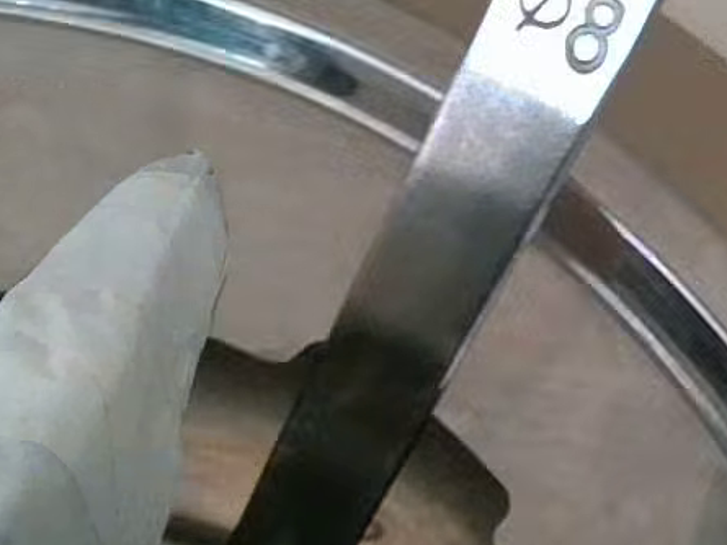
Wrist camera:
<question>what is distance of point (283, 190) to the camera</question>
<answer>6 inches or so.</answer>
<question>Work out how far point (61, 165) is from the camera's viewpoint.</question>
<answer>6 inches from the camera.</answer>
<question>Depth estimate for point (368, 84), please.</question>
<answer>Its depth is about 7 inches.</answer>
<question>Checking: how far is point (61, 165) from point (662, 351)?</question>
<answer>I get 4 inches.</answer>
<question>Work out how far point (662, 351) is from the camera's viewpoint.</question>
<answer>Approximately 6 inches.</answer>
